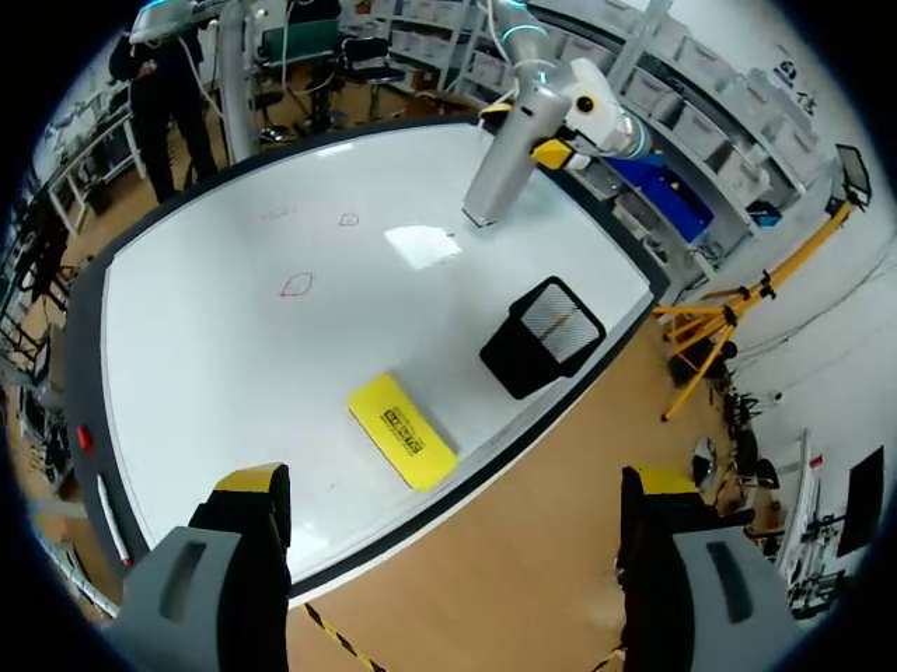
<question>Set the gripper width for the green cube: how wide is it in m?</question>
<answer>not in frame</answer>
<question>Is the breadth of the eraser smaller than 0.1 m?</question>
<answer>yep</answer>
